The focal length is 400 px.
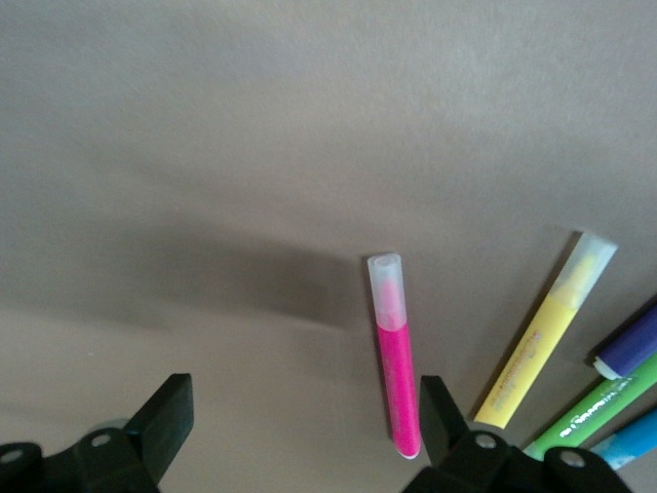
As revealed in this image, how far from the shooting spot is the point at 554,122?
165mm

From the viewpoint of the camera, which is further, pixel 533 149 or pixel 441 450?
pixel 533 149

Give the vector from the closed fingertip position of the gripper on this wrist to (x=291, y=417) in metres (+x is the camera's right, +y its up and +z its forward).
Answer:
(-0.013, -0.034, 0.066)

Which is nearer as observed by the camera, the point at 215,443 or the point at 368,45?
the point at 368,45

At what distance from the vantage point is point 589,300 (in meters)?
0.204

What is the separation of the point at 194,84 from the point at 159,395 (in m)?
0.116

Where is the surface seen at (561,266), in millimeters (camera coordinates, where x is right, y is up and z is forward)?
(113, -8, 195)

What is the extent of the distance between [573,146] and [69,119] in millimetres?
210

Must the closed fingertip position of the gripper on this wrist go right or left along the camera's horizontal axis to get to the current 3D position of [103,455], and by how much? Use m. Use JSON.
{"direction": "left", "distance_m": 0.047}

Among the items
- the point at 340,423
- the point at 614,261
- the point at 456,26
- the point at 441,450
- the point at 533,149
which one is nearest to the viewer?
the point at 441,450

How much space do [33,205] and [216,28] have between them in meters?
0.111

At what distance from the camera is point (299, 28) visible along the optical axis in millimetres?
147

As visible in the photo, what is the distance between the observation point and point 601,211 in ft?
0.601

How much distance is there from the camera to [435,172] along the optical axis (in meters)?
0.173

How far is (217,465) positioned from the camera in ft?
0.806

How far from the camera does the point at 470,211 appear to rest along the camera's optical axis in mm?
181

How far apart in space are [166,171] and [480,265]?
151 millimetres

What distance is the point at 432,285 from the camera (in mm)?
197

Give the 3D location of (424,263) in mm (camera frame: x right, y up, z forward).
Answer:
(45, -6, 192)

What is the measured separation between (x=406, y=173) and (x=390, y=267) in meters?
0.043

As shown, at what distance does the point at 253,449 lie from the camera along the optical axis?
0.240m

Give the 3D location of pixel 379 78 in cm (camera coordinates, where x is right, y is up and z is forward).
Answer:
(1.9, 6.8, 15.6)

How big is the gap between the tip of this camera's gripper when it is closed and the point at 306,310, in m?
0.049

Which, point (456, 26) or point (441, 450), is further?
point (456, 26)

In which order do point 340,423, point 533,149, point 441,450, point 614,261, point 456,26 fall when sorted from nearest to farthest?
point 441,450, point 456,26, point 533,149, point 614,261, point 340,423

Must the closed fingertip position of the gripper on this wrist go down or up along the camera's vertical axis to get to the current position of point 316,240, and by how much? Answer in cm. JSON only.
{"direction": "up", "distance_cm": 6.7}

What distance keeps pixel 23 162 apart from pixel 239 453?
0.192 m
